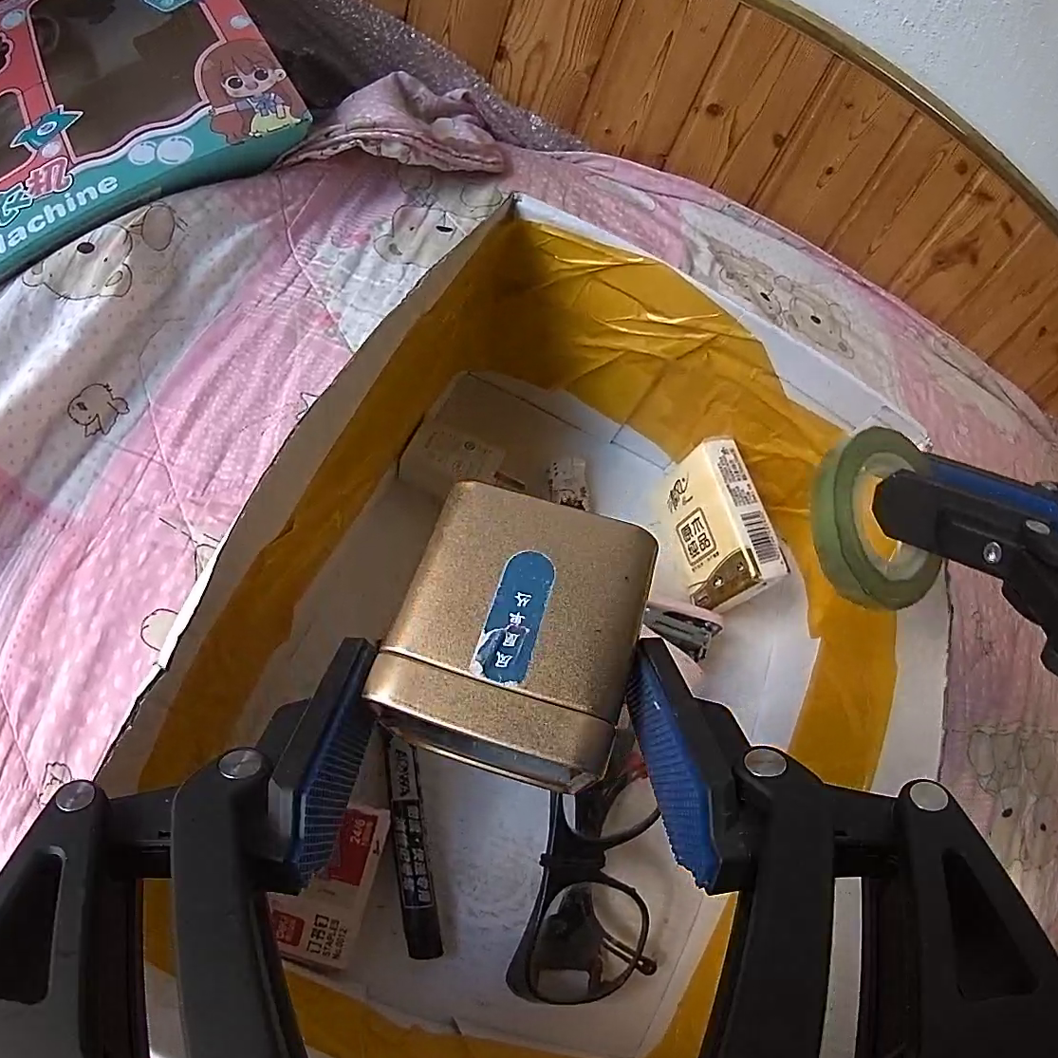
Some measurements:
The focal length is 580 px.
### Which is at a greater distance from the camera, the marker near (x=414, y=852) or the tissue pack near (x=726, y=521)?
The tissue pack

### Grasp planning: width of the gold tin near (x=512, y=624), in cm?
Approx. 4 cm

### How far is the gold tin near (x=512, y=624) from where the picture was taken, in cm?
Approx. 11 cm

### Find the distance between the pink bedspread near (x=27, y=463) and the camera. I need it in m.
Approx. 0.22 m

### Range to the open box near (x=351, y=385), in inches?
Approx. 7 in

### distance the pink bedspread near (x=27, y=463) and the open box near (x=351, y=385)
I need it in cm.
Approx. 20 cm

